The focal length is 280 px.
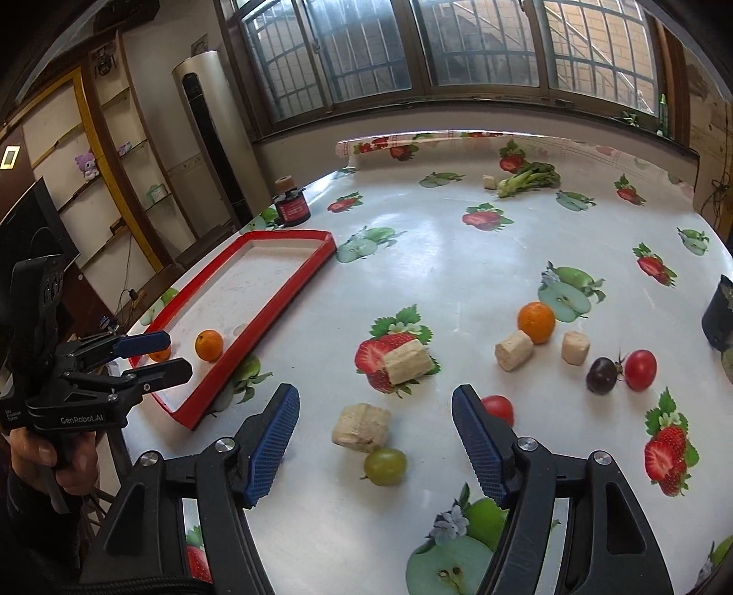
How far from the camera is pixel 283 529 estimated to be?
15.1 cm

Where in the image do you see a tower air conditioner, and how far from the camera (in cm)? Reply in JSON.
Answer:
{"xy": [216, 137], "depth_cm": 141.6}

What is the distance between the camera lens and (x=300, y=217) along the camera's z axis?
48.9cm

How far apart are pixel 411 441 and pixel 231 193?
2110 millimetres

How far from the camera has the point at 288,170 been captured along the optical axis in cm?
186.4

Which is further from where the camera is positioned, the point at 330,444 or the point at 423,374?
the point at 423,374

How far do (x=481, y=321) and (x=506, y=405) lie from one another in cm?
9.9

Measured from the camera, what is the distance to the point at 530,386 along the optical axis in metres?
0.190

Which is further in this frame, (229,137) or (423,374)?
(229,137)

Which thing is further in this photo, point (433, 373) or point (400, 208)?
point (400, 208)

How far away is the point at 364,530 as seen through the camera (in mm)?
145

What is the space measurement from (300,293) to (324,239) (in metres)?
0.093

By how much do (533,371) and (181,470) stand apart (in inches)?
9.11

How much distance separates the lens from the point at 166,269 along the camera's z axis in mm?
1691

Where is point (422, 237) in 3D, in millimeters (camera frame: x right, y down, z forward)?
(65, -105, 365)

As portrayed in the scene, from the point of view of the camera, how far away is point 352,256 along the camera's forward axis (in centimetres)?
36.8

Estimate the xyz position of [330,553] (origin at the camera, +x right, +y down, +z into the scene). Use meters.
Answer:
(-0.029, 0.157, 0.135)

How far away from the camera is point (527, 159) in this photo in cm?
46.8
